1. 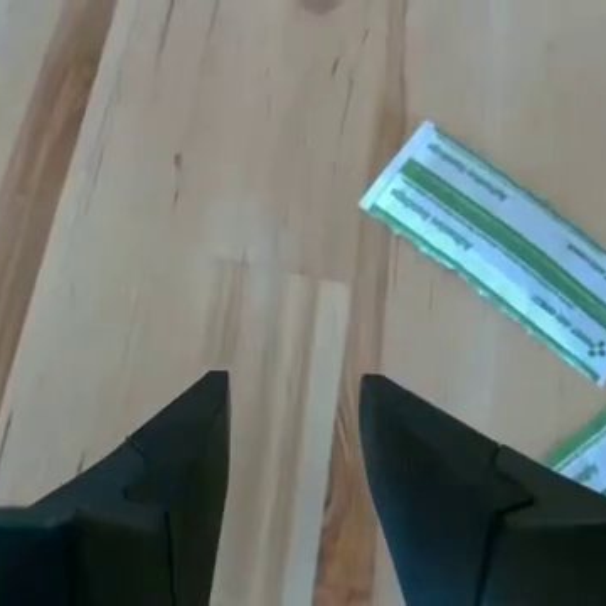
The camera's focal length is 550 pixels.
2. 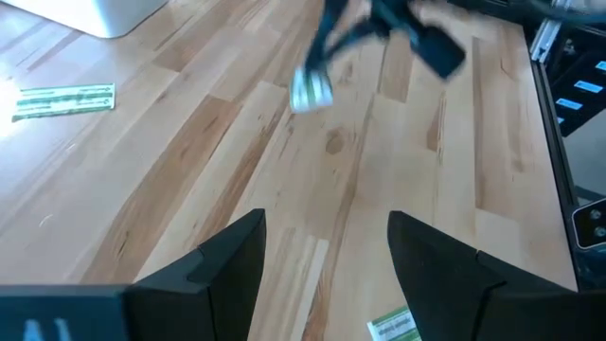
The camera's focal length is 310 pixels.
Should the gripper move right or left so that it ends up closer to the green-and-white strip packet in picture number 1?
right

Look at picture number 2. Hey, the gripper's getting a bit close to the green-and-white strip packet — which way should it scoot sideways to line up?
left

